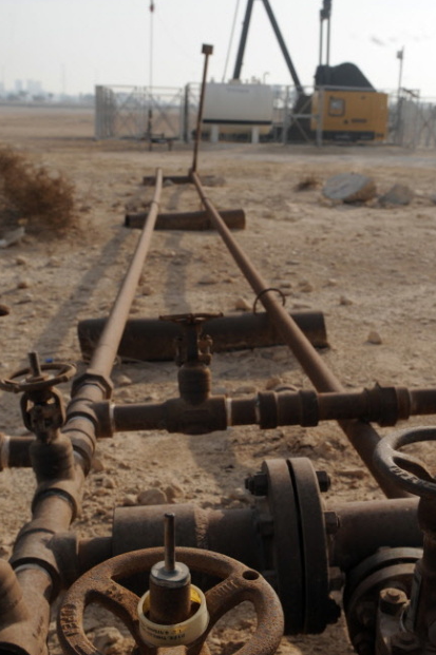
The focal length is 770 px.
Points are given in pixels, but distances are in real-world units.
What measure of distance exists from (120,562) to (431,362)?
3.41m

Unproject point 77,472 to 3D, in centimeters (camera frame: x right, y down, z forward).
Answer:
(-41, 42, 223)

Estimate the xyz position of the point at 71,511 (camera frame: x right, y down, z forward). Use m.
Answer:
(-0.39, 0.49, 2.05)

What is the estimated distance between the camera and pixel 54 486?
2076mm

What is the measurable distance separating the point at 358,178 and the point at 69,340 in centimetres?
748

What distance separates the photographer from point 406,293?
19.8 feet

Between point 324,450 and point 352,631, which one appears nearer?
point 352,631

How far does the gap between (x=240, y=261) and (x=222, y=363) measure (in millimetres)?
1229

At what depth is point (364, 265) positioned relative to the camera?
7.02m

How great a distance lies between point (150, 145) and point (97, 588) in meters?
20.9

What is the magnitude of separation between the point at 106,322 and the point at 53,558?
8.27 ft

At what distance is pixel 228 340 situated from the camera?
14.9 feet

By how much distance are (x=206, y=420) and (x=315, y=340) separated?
1.92 meters

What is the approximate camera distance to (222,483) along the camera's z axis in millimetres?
3067

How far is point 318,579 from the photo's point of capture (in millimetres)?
1763

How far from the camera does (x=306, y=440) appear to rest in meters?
3.45

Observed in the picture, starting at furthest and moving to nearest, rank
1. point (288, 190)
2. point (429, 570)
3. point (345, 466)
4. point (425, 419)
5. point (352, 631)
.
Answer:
point (288, 190), point (425, 419), point (345, 466), point (352, 631), point (429, 570)

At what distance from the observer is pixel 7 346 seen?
185 inches

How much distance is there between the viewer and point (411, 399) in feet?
8.85

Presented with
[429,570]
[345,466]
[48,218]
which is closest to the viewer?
[429,570]

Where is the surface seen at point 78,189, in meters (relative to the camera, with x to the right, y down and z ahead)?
(-2.02, -2.00, 11.24)

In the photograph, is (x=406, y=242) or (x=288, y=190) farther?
(x=288, y=190)

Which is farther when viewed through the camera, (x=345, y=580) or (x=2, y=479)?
(x=2, y=479)
